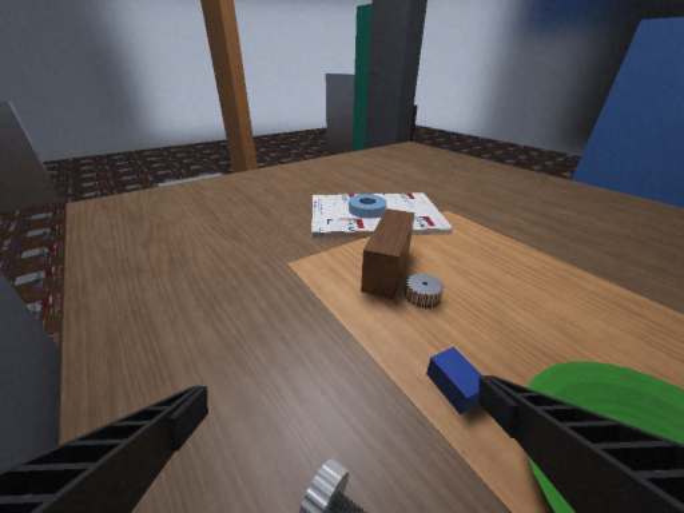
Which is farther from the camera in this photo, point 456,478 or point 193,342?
point 193,342

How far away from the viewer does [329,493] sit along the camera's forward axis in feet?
0.572

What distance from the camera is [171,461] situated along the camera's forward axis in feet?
0.726

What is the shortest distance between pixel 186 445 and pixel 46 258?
2162 mm

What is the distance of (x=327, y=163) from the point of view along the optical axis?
0.877 metres

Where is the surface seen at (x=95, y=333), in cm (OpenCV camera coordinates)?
(-26.7, 8.3, 32.4)

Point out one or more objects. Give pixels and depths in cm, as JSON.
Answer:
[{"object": "bolt", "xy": [329, 492], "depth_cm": 17.5}, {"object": "book", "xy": [349, 225], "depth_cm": 51.9}, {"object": "block", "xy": [456, 378], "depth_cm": 25.3}, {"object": "gear", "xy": [424, 290], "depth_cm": 35.6}]

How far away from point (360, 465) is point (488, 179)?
749 millimetres

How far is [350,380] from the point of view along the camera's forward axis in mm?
280

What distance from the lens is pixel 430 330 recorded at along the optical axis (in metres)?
0.331

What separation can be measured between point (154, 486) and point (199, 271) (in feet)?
0.863

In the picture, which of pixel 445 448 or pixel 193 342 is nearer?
pixel 445 448

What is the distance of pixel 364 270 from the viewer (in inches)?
14.42

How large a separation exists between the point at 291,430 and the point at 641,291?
1.545 feet

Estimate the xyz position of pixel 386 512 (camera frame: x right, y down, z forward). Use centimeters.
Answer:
(3.0, 16.9, 19.8)

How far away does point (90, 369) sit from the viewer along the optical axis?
286 mm

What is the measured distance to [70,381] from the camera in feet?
0.903

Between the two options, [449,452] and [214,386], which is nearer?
[449,452]
